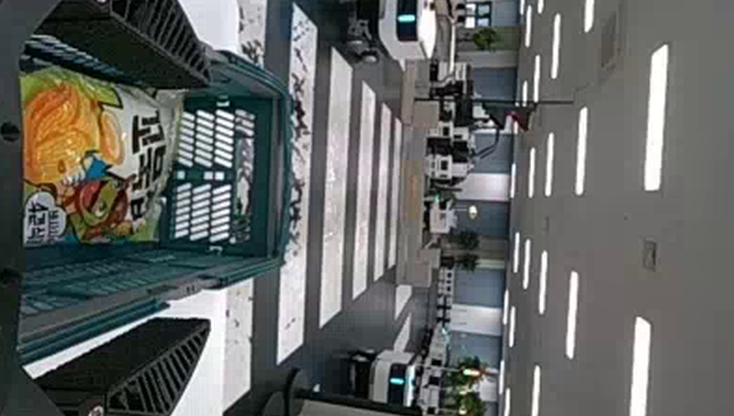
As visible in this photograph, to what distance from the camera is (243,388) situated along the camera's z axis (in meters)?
2.145

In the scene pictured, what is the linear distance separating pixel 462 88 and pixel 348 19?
5.549 metres

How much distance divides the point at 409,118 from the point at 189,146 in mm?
6146

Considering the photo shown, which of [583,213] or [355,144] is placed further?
[583,213]

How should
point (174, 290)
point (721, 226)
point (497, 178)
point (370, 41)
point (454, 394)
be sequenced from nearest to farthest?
1. point (174, 290)
2. point (721, 226)
3. point (370, 41)
4. point (454, 394)
5. point (497, 178)

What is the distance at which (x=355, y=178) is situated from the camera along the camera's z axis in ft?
13.094

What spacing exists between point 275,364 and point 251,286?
0.645 metres

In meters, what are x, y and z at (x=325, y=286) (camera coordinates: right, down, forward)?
(-0.336, 0.640, 3.317)

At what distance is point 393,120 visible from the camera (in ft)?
18.501

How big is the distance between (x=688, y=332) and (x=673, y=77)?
2.040m

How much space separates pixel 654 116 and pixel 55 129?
436.2 cm

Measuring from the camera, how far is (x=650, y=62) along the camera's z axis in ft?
12.361

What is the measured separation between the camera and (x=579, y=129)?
5947 millimetres

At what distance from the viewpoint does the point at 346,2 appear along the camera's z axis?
3407 mm

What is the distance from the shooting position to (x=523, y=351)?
31.469 ft

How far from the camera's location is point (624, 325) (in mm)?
4041

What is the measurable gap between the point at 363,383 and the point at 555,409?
4.058 m

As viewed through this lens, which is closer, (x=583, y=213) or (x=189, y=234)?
(x=189, y=234)

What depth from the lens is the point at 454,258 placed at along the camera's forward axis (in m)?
13.385

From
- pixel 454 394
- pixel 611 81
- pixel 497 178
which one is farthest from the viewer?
pixel 497 178

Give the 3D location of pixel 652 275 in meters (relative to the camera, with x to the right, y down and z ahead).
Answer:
(2.469, 0.581, 3.505)

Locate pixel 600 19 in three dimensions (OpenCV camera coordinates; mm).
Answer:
(3075, -2492, 5294)

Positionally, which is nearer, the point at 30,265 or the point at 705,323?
the point at 30,265
